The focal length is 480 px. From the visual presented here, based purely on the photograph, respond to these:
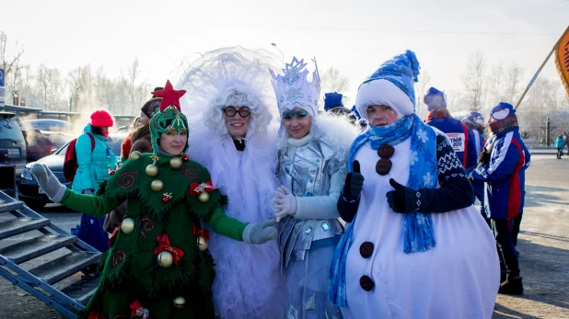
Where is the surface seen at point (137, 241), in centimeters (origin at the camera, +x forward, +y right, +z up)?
(280, -86, -48)

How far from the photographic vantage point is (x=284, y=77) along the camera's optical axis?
3.05m

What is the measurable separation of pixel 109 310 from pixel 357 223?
5.00 ft

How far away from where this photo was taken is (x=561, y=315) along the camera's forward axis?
13.6 ft

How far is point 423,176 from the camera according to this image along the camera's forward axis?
7.93 ft

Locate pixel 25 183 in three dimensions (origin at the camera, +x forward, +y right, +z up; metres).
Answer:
(8.86, -4.82, -0.44)

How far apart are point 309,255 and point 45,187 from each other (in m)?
1.59

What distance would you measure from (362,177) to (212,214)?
98 centimetres

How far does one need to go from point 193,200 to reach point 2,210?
2.44m

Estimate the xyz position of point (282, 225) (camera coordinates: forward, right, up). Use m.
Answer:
(3.00, -0.01, -0.42)

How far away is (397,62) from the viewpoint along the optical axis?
2.61m

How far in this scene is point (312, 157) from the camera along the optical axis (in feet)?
9.57

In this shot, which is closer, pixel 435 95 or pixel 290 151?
pixel 290 151

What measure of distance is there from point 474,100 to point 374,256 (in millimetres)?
52502

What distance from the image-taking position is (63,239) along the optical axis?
14.7 ft

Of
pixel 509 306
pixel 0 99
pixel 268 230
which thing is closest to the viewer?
pixel 268 230

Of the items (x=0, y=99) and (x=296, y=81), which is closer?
(x=296, y=81)

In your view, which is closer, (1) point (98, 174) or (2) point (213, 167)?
(2) point (213, 167)

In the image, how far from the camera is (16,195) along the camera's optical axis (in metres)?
7.34

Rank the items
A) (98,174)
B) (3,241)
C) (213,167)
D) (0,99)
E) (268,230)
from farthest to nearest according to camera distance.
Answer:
1. (0,99)
2. (3,241)
3. (98,174)
4. (213,167)
5. (268,230)

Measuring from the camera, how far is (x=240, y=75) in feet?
10.8

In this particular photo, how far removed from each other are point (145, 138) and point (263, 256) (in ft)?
5.54

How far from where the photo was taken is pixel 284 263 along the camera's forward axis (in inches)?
116
